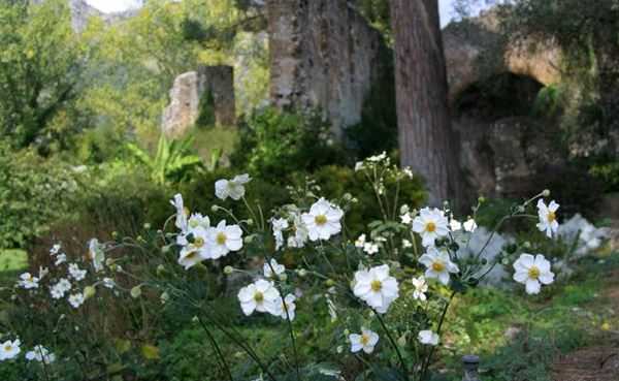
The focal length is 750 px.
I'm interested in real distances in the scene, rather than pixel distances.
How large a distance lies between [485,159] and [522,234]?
1185 cm

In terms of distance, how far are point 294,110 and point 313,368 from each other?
1072 cm

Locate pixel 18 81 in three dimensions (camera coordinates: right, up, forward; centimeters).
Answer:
(-927, 348, 2383)

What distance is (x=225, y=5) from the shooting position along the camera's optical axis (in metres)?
34.6

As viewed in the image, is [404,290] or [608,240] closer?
[404,290]

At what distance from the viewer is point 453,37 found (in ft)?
58.1

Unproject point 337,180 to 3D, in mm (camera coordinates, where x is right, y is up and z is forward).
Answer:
(250, 91, 6609)

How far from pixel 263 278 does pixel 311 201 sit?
6.58ft

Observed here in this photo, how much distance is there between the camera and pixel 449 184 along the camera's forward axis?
8664 mm

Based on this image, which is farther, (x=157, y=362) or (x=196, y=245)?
(x=157, y=362)

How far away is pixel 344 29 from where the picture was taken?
15070 mm

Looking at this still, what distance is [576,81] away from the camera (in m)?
14.9

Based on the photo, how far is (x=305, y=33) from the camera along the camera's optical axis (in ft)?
42.1

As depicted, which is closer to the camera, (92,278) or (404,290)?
(404,290)

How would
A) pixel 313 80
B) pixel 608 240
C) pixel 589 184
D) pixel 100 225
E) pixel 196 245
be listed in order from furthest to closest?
pixel 313 80 → pixel 589 184 → pixel 608 240 → pixel 100 225 → pixel 196 245

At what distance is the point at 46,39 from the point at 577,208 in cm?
2105

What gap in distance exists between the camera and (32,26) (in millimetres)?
26516

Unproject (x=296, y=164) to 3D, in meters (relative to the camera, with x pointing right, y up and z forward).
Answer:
(-0.20, 0.39, 11.43)

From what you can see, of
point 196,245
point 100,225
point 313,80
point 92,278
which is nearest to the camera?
point 196,245

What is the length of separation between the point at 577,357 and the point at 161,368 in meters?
1.98

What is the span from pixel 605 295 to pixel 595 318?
967 millimetres

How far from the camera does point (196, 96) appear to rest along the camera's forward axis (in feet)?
66.3

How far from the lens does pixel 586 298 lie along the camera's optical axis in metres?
5.24
